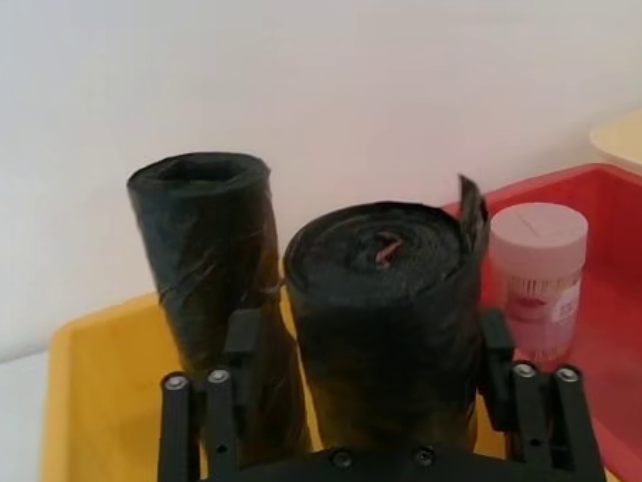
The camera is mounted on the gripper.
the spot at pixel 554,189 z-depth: 400 mm
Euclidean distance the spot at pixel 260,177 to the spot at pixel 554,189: 271 mm
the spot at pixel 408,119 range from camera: 420 mm
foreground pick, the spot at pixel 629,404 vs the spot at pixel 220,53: The spot at pixel 629,404
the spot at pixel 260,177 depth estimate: 210 mm
